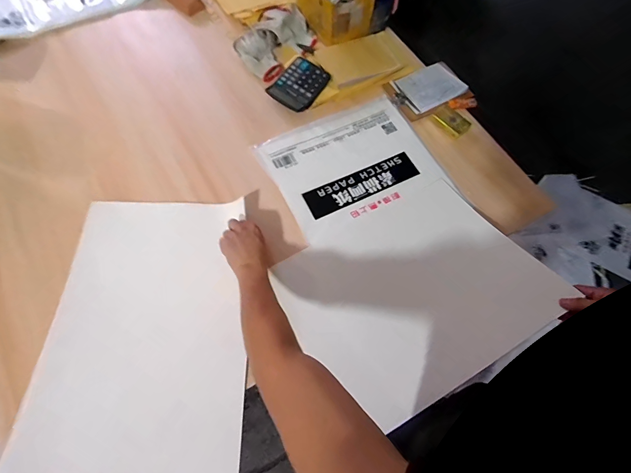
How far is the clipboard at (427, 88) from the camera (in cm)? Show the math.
Edges: (395, 104), (457, 76)
Real span ~ 18.6 cm
Apparent span = sqrt((457 - 395)**2 + (104 - 76)**2) = 68 px
Focal length ~ 340 px
Depth = focal length * real span / apparent span = 340 * 18.6 / 68 = 93.0 cm
